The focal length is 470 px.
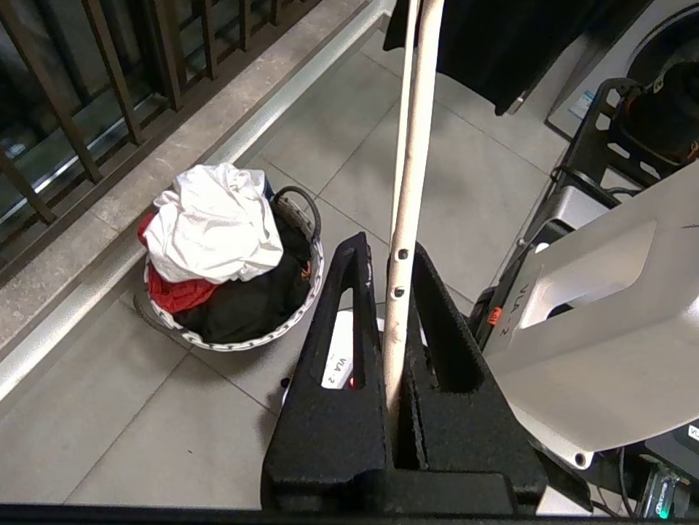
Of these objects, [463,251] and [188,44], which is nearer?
[188,44]

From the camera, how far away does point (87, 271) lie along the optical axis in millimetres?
998

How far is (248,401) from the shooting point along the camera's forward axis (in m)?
1.209

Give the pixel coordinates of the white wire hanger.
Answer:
(412, 146)

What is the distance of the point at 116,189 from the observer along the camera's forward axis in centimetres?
105.4

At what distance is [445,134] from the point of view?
5.468 ft

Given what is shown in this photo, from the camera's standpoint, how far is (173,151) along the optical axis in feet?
3.668

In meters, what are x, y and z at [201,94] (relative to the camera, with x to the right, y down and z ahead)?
(-0.360, -0.407, 1.139)

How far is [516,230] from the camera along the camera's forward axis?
157.8 cm

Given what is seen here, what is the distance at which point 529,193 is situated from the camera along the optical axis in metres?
1.651

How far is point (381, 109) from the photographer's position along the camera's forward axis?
64.93 inches

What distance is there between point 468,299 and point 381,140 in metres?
0.600

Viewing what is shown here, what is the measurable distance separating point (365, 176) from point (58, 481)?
1.172 m

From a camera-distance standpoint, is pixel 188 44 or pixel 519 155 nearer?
pixel 188 44

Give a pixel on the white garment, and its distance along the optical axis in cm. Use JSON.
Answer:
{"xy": [215, 226], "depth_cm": 90.5}

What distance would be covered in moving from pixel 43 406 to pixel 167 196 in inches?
24.93

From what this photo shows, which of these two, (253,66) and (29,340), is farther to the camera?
(253,66)

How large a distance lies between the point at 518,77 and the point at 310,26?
65.6 cm

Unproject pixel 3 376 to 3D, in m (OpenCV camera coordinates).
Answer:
(-0.770, 0.254, 1.018)

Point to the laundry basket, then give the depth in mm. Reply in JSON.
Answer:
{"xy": [299, 306], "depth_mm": 1009}
